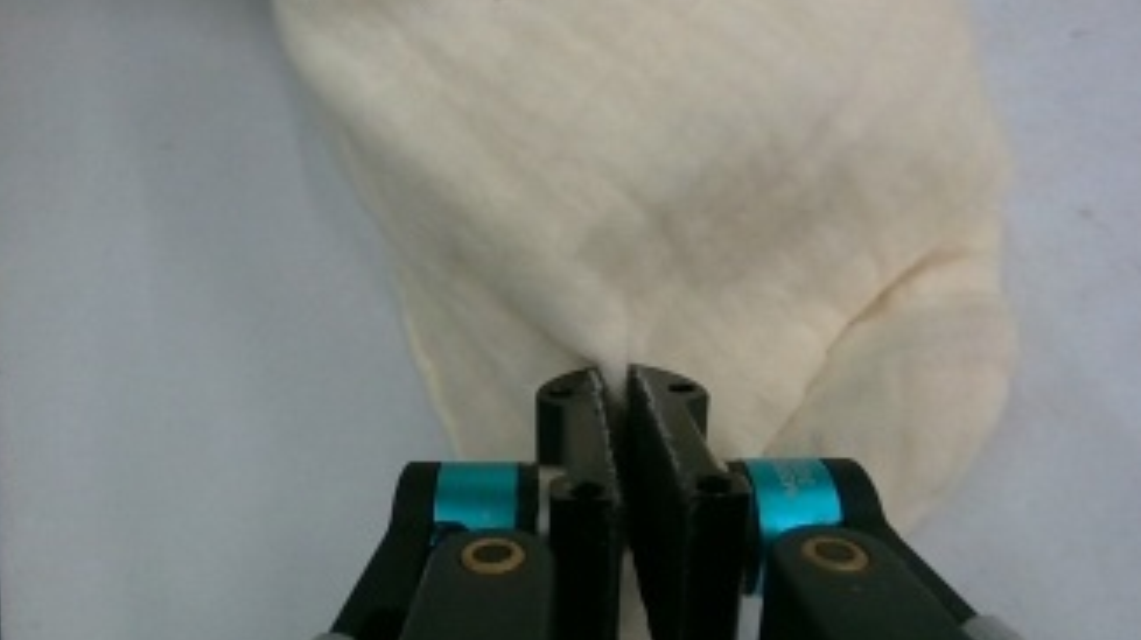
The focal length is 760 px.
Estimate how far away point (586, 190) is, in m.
0.119
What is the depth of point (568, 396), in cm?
9.4
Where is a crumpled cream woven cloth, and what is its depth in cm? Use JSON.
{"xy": [670, 180], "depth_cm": 11.6}
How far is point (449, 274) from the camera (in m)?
0.126
